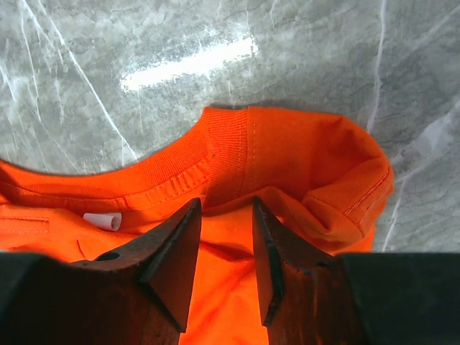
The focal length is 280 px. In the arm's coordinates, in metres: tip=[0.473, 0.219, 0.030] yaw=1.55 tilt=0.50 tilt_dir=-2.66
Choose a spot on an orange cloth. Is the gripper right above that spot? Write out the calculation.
Orange cloth: at (321, 174)
Where the gripper would land: (225, 206)
Offset right in the picture ≈ 0.046 m
Offset up in the picture ≈ 0.023 m
Picture right, in the arm's axes = (cos(yaw), sin(yaw)) = (cos(1.55), sin(1.55)) = (0.021, 1.000)
Picture up, in the arm's axes = (-sin(yaw), cos(yaw)) = (-1.000, 0.021)
Move = offset right * picture right + offset up * picture up = 0.046 * (0.021, 1.000) + 0.023 * (-1.000, 0.021) = (-0.022, 0.046) m
Goal = tip + move = (0.473, 0.219) + (-0.022, 0.046) = (0.451, 0.265) m
Distance to move = sqrt((-0.022)^2 + 0.046^2) = 0.051 m
Lined up (within 0.02 m)? 0.051 >= 0.02, so no
